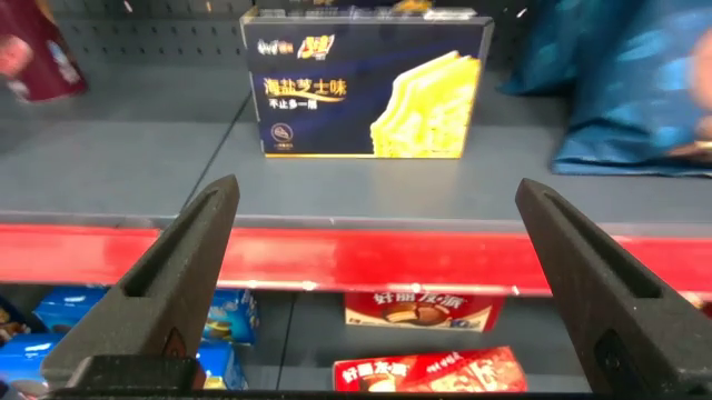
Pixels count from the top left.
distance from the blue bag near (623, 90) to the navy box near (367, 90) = 18.8 centimeters
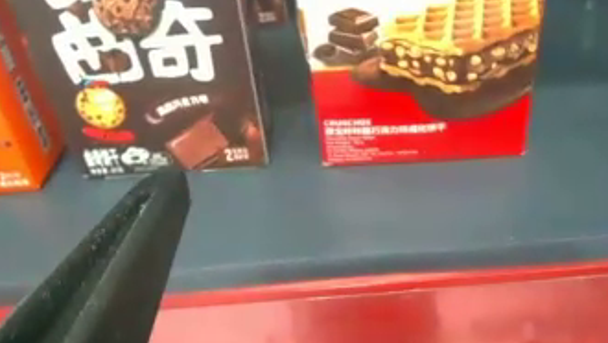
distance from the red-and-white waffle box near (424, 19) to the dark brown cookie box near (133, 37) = 11.4 centimeters
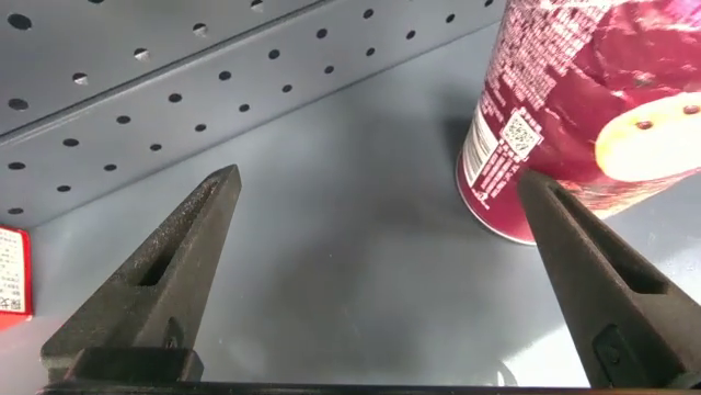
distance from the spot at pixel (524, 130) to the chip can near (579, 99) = 2.3 centimeters
